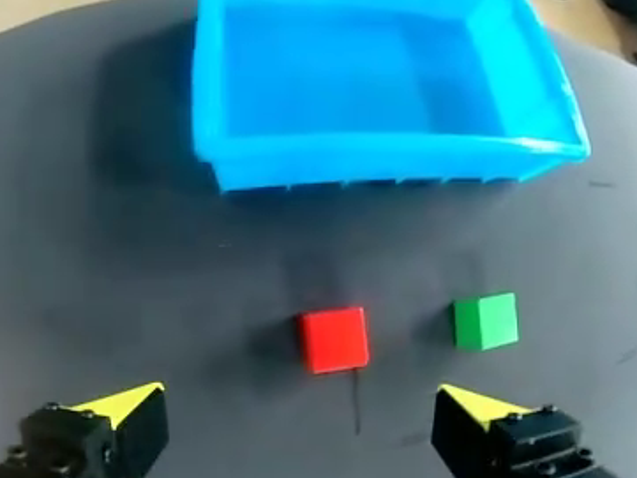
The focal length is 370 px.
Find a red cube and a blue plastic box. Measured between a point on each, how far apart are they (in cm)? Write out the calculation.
Red cube: at (336, 339), depth ≈ 18.1 cm
Blue plastic box: at (359, 57), depth ≈ 23.5 cm
Difference across the image ≈ 18.4 cm
Depth difference = 23.5 − 18.1 = 5.4 cm
Distance = √(difference across the image² + depth difference²) = √(18.4² + 5.4²) = 19.2 cm
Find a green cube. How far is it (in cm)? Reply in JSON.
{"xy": [487, 318], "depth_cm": 19.0}
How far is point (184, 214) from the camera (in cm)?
21.2
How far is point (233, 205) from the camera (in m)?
0.215
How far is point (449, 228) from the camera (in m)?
0.226
